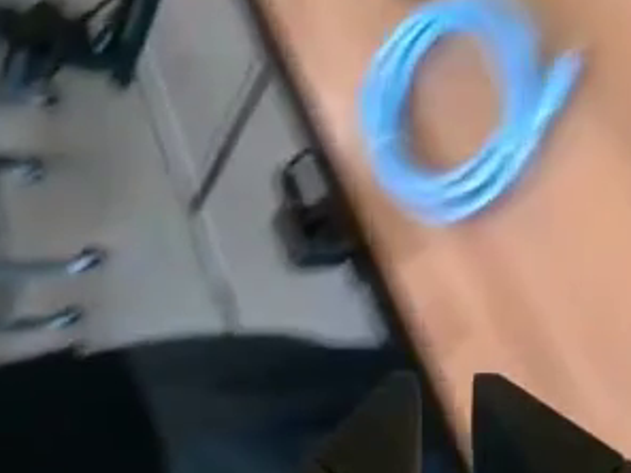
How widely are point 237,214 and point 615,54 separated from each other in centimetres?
220.2

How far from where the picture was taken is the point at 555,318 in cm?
36.5

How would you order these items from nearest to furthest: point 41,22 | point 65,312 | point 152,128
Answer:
point 41,22 → point 152,128 → point 65,312

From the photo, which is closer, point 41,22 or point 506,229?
point 506,229

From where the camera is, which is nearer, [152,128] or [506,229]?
[506,229]

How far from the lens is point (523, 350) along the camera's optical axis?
384mm

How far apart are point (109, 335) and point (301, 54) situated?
3305mm

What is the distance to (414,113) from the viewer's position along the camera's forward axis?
461mm

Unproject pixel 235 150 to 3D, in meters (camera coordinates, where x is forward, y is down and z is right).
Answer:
(2.501, -0.299, -0.273)

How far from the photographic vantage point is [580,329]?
13.86 inches

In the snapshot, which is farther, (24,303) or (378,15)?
(24,303)

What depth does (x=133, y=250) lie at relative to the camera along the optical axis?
3377 millimetres

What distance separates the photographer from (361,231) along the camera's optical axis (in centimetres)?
50.2

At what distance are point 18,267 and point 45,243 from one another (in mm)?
870

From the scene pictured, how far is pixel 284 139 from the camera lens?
7.292ft

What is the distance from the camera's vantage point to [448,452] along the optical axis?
1.424ft

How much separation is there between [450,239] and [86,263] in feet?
11.74

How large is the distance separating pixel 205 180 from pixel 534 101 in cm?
241.0

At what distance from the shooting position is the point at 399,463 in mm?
73

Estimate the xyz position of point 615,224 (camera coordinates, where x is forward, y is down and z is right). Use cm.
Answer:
(33.5, -0.6, 15.1)

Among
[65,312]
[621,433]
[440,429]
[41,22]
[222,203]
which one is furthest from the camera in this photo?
[65,312]

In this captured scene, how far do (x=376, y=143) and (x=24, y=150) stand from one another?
4.59m

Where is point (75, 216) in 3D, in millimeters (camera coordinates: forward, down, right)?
(4067, -106, -1337)
